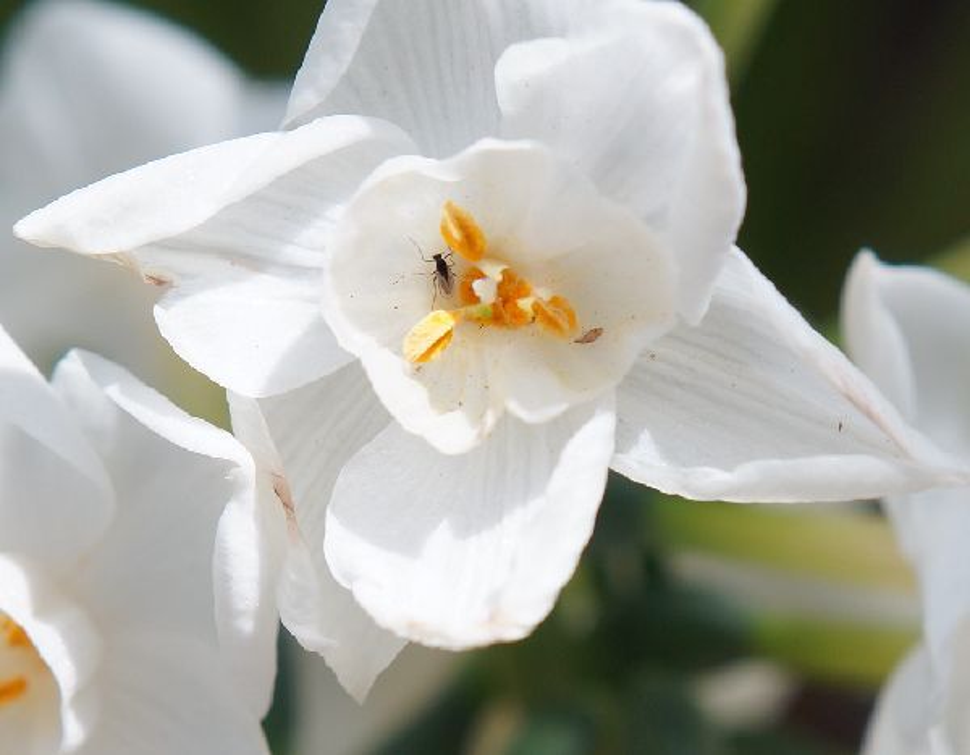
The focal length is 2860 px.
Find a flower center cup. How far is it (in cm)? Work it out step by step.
Pixel: (493, 288)
Endpoints: (325, 288), (671, 288)
Size in pixels = 671 − 325 = 346 px
Physical size ≈ 1.3 cm
Depth = focal length × physical size ÷ size in pixels = 2860 × 1.3 ÷ 346 = 10.7 cm
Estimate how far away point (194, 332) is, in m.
0.11
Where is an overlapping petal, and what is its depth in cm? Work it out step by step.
Pixel: (230, 241)
Endpoints: (20, 235), (408, 147)
Size in pixels = √((408 − 20)² + (235 − 147)²) = 398 px
Physical size ≈ 1.5 cm
Depth = focal length × physical size ÷ size in pixels = 2860 × 1.5 ÷ 398 = 10.8 cm
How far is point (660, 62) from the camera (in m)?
0.10
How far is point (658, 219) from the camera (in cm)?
10.8
